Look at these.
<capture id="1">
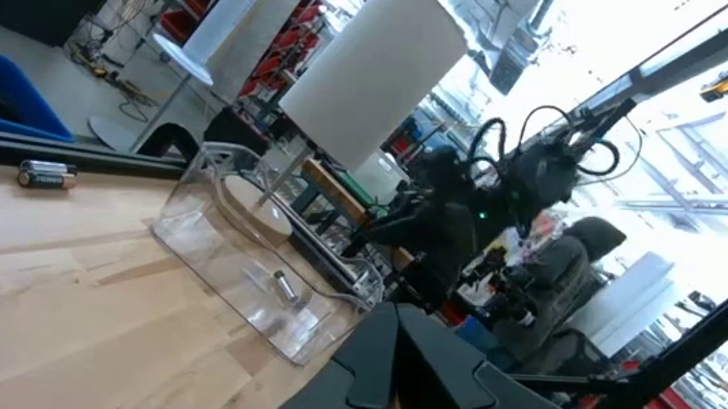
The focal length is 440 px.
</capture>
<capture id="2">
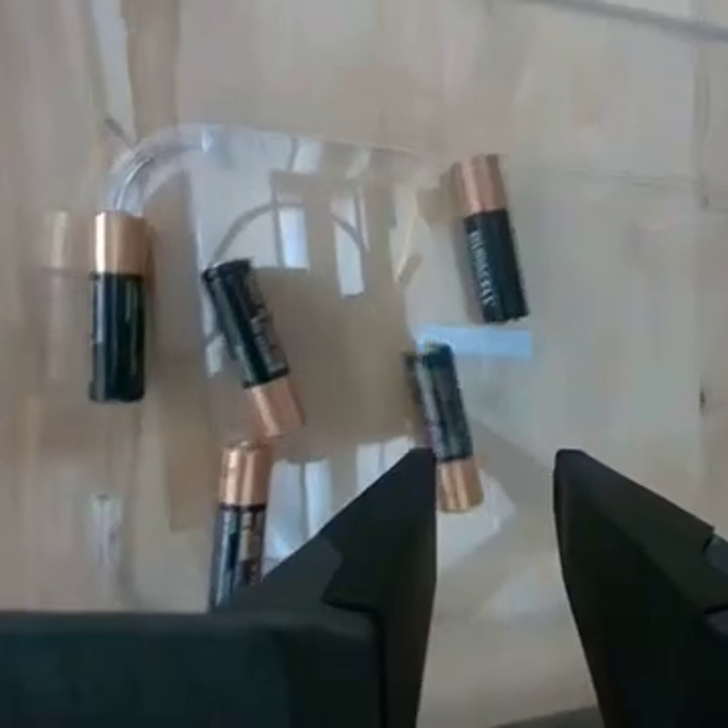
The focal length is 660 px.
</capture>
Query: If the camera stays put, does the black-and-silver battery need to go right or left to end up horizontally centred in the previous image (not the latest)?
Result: right
